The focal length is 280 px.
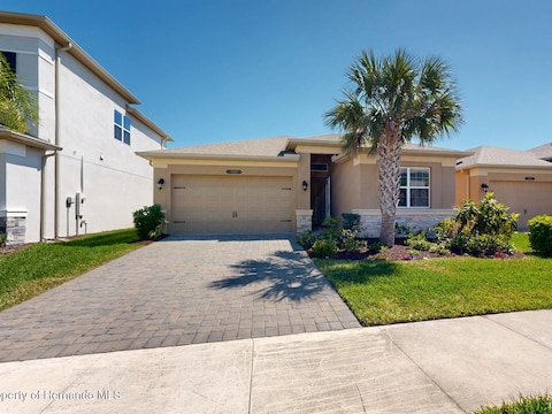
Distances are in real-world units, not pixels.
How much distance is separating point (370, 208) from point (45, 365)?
1058 cm

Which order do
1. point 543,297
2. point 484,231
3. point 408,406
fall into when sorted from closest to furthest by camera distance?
1. point 408,406
2. point 543,297
3. point 484,231

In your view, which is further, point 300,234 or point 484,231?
point 300,234

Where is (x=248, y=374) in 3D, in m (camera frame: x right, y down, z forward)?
(-0.26, 1.76, 3.06)

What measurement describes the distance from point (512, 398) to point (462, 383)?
16.0 inches

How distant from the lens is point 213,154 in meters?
13.0

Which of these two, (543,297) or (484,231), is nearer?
(543,297)

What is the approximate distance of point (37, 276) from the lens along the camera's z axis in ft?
23.7

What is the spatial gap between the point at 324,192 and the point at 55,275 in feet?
44.0

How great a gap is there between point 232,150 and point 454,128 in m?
9.35

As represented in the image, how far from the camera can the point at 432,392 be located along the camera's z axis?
2540mm

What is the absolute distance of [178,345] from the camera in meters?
3.79

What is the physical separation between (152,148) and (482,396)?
77.7 feet

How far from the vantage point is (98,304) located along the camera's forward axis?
5395 mm

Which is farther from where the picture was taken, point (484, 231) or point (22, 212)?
point (22, 212)

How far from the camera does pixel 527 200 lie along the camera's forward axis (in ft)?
46.3

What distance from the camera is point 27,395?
9.93 ft

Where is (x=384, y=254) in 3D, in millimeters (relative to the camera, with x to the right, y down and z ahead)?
(3365, 1454, 8334)

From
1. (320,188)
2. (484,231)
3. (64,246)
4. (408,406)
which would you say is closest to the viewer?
(408,406)

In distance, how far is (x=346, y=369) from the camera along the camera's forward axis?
9.86 feet

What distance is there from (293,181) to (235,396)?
36.9 ft

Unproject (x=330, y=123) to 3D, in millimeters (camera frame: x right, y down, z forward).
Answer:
(1981, -2955, 9842)

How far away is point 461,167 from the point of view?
585 inches
